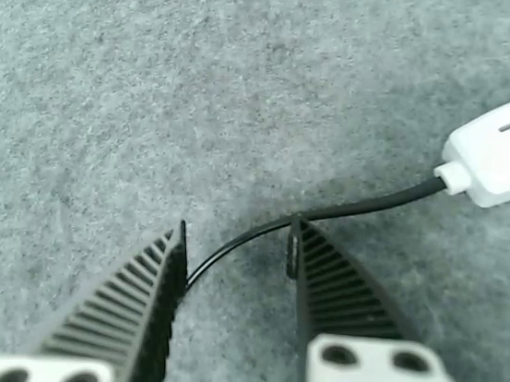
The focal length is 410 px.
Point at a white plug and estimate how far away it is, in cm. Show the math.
Location: (484, 150)
Opposite edges: (479, 117), (479, 205)
Size in pixels = 205 - 117 = 88 px
True size ~ 3.1 cm
Depth = focal length * true size / size in pixels = 410 * 3.1 / 88 = 14.4 cm
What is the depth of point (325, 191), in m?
0.173
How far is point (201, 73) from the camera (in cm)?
21.6
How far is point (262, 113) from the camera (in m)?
0.197
